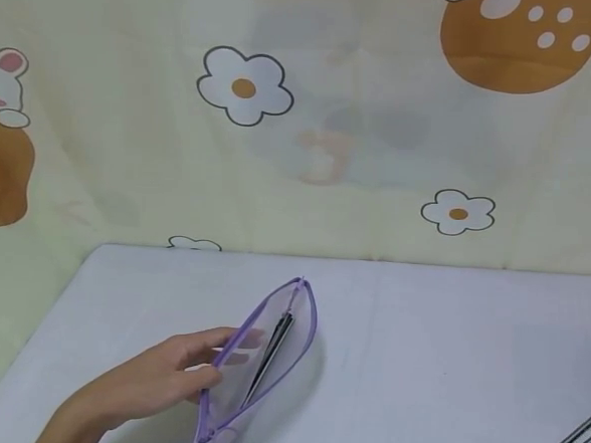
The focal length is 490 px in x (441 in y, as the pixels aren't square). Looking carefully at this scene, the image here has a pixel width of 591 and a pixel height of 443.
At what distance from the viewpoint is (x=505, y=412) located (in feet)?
1.640

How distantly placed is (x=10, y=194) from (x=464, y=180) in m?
0.490

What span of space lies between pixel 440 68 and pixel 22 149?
460 millimetres

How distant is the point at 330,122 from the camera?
1.675ft

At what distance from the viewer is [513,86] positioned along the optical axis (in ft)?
1.427

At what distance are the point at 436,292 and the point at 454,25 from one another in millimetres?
380

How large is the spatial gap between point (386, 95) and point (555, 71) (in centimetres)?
15.5

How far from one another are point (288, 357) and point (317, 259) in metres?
0.205

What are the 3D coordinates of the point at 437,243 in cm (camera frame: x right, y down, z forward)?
(19.0, 3.3, 64.2)

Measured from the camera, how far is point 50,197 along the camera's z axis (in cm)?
66.1

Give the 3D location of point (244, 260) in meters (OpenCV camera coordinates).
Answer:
(-0.068, 0.062, 0.715)

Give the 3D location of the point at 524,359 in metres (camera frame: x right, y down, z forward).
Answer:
(0.269, 0.182, 0.543)

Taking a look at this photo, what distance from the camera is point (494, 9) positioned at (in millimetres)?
392

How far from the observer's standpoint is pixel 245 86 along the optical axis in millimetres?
488

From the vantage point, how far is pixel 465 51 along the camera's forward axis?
42.1cm

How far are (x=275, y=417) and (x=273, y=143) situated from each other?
324 mm

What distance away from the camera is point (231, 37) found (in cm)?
45.4

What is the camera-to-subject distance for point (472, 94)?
1.487ft

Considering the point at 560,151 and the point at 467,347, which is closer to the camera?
the point at 560,151
